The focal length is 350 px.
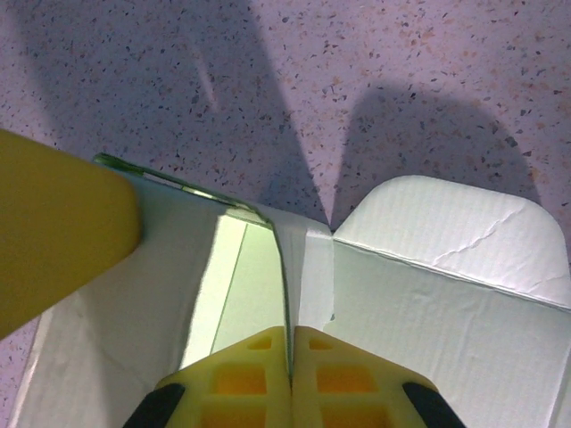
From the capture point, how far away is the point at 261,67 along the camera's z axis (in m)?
0.180

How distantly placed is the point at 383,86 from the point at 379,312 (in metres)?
0.103

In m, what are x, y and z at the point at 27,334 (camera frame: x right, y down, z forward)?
(-0.162, 0.073, 0.216)

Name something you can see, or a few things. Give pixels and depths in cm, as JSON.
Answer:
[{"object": "paper box", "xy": [428, 294], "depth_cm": 14.8}, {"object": "table", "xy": [357, 71], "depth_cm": 16.4}]

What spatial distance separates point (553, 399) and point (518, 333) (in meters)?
0.026

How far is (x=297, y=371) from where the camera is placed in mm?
67

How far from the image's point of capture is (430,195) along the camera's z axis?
0.493 feet

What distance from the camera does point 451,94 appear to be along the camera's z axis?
151mm

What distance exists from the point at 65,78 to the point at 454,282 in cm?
25.4

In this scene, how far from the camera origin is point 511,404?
5.34 inches

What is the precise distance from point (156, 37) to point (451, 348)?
8.76 inches

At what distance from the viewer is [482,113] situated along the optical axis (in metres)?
0.146

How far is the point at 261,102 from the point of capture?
0.585 ft

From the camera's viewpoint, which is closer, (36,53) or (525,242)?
(525,242)

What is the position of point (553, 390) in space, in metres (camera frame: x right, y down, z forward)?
(0.102, 0.066, 0.132)

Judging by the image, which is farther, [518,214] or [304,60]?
[304,60]

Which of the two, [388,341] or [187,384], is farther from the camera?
[388,341]

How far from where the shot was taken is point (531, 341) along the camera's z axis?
0.443 ft
